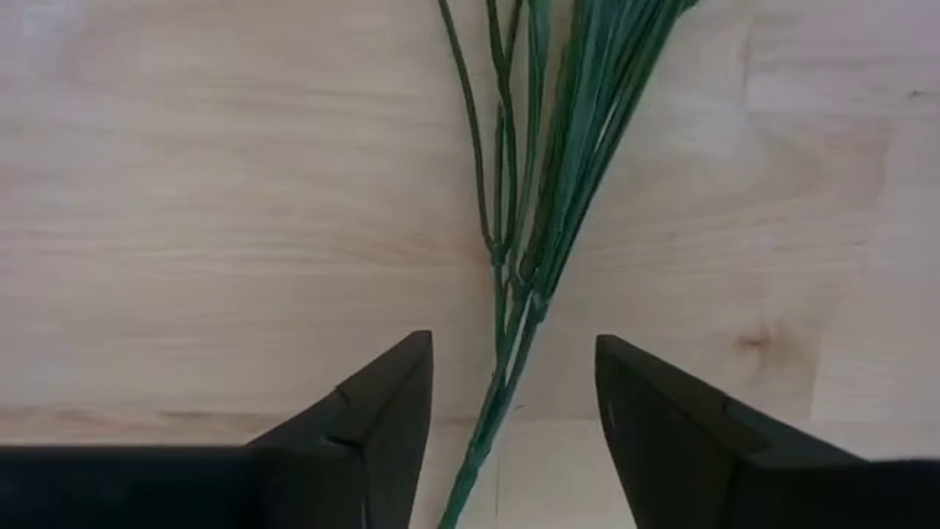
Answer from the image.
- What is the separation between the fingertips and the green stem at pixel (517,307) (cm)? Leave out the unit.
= 3.1
